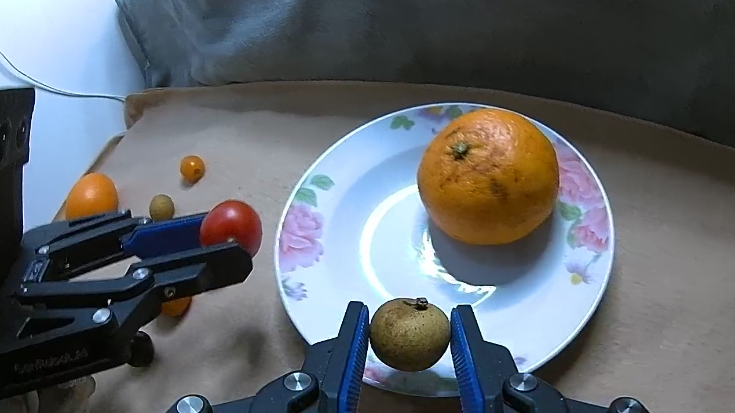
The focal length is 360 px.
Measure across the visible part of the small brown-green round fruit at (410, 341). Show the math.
True size ≈ 2.5 cm
Opposite edges: (410, 298), (410, 372)
Size in pixels = 372 − 298 = 74 px
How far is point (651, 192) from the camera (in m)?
0.182
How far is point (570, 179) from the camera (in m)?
0.180
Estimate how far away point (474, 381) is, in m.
0.081
